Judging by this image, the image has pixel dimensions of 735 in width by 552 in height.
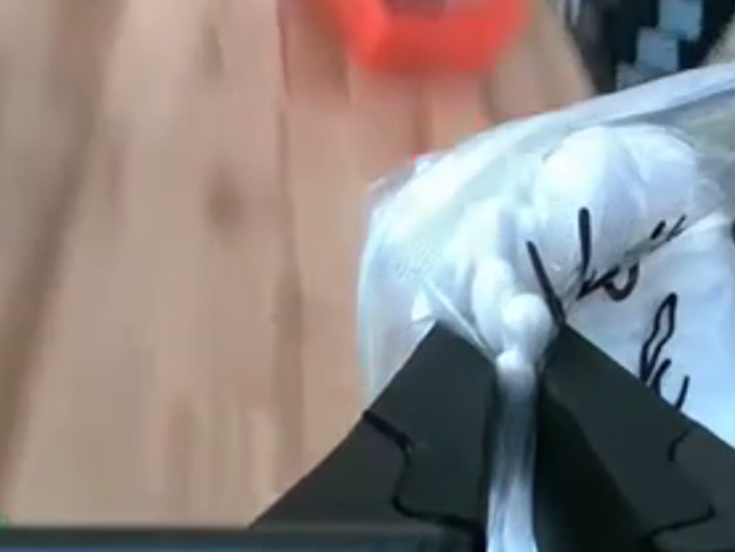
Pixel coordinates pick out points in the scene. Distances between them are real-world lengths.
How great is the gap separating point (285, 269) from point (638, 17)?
58.1 cm

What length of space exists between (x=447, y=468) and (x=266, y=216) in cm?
38.2

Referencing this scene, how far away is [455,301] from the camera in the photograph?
0.328 feet

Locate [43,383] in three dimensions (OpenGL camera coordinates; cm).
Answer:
(-12.2, -4.0, -33.6)

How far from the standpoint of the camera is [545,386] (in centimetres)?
8.2

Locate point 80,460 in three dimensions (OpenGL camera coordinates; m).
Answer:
(-0.102, -0.066, -0.321)

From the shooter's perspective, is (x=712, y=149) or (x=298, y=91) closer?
(x=712, y=149)

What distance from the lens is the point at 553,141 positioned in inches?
4.54

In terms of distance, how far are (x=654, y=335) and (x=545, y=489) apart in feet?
0.159

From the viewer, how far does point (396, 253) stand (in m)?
0.112

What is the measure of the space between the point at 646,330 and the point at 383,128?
0.424 metres

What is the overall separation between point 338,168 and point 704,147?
0.368 m

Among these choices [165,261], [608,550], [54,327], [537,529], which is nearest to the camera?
[608,550]

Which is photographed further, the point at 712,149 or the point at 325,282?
the point at 325,282

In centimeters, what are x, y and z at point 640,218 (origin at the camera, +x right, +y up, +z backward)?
(3.7, 0.8, -11.4)

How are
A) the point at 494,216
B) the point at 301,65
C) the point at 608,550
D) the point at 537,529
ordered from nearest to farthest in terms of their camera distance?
1. the point at 608,550
2. the point at 537,529
3. the point at 494,216
4. the point at 301,65

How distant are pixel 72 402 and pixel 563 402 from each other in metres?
0.290

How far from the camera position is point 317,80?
544mm

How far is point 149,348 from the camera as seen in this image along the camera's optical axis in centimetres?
36.3

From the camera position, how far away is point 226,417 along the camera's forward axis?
35.1cm

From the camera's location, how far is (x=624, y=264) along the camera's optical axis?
0.380 ft

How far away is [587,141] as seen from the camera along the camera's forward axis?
0.113m

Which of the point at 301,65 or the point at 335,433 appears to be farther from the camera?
the point at 301,65
